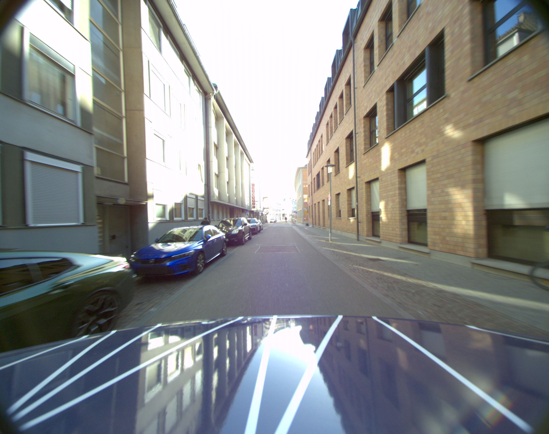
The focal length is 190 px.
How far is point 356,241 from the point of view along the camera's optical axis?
12.5 m

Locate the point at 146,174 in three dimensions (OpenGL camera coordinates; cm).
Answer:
(-544, 188, -811)

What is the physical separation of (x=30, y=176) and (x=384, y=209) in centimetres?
1173

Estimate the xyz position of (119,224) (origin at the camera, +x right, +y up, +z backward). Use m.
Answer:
(-6.23, -0.20, -7.72)

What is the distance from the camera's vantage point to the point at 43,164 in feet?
14.8

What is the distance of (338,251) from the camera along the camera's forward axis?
9601mm

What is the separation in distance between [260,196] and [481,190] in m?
44.0

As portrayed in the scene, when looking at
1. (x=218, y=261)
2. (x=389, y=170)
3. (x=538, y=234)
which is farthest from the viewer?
(x=389, y=170)

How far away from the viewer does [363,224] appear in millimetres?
11394

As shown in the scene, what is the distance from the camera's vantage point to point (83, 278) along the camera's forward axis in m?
2.61

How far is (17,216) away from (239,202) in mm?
22229

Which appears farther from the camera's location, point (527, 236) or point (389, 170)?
point (389, 170)

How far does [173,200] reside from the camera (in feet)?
33.6

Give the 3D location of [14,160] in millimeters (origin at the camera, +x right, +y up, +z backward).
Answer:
(-5443, 1214, -4020)

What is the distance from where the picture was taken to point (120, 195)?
7.69m

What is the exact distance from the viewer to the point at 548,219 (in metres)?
3.98

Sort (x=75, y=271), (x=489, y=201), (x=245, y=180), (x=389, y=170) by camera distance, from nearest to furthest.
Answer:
(x=75, y=271)
(x=489, y=201)
(x=389, y=170)
(x=245, y=180)

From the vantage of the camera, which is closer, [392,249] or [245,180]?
[392,249]

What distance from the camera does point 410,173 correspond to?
7.79 metres

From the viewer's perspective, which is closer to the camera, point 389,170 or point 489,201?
point 489,201

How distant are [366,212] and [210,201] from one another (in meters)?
11.3

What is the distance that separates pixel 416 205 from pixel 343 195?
7.32m

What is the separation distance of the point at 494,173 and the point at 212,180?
49.3 ft
